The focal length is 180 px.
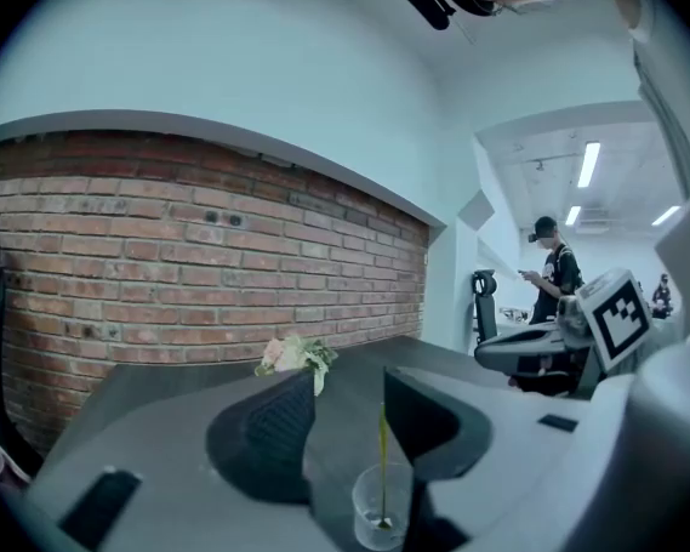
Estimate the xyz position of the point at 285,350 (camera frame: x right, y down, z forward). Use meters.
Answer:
(-0.143, 0.176, 0.410)

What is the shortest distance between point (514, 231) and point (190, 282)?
5316 millimetres

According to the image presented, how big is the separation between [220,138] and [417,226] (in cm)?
101.9

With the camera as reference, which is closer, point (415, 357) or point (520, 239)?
point (415, 357)

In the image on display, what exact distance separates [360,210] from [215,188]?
555 millimetres

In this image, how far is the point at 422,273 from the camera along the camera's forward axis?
3.498 ft

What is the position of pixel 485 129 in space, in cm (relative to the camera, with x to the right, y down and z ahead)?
(93.4, -100.5, 83.6)

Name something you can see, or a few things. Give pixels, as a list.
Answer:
- cup (377, 508)
- person (558, 285)
- upright spoon handle (383, 449)

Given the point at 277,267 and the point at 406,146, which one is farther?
the point at 406,146

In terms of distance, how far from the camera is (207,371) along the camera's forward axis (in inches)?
16.10

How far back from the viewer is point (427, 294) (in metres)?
1.072

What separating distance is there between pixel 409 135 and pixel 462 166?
40.7 cm

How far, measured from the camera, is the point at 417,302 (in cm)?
104.1

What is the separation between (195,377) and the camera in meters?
0.367

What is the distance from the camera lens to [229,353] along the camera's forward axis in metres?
0.489

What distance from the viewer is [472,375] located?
1.557ft

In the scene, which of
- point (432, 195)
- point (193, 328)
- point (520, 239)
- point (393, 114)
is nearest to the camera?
point (193, 328)

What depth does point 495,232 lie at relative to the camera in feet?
5.806
